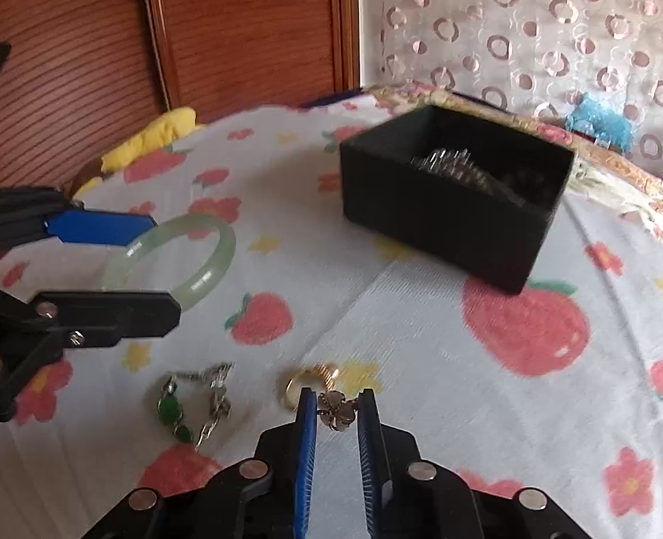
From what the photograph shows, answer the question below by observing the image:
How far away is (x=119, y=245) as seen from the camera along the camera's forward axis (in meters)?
0.166

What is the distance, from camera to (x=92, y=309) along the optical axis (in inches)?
3.80

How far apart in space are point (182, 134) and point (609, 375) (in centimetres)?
67.1

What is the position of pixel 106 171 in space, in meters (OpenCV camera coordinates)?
(-0.395, -0.185, 0.532)

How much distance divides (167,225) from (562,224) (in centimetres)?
27.2

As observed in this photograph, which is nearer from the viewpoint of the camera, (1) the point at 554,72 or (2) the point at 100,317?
(2) the point at 100,317

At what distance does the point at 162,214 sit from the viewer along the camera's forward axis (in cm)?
27.3

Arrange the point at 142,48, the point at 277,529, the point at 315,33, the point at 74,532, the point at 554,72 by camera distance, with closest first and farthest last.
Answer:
1. the point at 277,529
2. the point at 74,532
3. the point at 142,48
4. the point at 315,33
5. the point at 554,72

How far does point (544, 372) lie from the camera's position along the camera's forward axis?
149 millimetres

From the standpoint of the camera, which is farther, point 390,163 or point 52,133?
point 52,133

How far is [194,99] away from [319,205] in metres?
0.798

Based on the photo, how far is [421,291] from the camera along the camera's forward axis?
0.631 feet

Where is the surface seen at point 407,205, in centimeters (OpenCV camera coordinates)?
(4.3, -3.7, 20.2)

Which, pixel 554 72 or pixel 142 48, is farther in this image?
pixel 554 72

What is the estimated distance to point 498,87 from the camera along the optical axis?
66.63 inches

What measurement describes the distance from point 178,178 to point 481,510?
1.133ft

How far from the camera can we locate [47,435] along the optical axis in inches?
5.18

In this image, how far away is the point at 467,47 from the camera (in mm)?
1653

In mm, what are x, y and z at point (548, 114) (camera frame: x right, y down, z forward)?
(1180, -896, 1601)

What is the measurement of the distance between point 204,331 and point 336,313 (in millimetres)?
71

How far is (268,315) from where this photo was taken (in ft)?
0.609

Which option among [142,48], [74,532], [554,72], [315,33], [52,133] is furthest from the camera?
[554,72]

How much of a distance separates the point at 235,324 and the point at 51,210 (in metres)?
0.118
